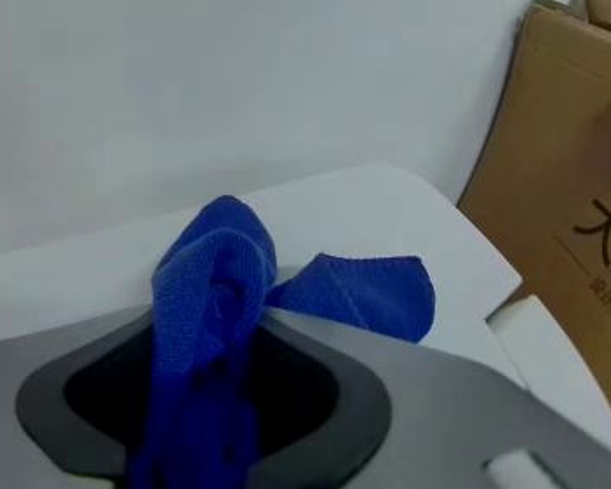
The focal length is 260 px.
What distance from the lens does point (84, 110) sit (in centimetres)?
17.6

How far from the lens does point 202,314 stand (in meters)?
0.089

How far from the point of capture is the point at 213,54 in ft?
0.651

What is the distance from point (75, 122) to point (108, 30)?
10.7 cm

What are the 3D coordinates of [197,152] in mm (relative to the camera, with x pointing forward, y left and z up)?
(270, 120, 103)

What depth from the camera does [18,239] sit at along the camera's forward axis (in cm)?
24.5

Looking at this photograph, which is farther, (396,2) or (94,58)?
(396,2)

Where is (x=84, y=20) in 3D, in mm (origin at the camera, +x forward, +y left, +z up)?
(117, 182, 192)

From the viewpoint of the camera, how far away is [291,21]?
0.207m

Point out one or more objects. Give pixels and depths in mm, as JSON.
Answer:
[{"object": "lid", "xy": [399, 211], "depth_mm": 201}, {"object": "cloth", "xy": [218, 277], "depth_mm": 98}]

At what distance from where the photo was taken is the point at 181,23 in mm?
163

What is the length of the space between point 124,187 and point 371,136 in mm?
340

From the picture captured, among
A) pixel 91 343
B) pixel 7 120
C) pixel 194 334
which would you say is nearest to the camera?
pixel 91 343

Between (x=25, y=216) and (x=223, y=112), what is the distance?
0.315 m

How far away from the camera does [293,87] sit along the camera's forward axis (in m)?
0.262

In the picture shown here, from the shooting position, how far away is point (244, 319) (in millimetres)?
96

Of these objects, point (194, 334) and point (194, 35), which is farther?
point (194, 35)

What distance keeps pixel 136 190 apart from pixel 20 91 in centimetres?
18.1
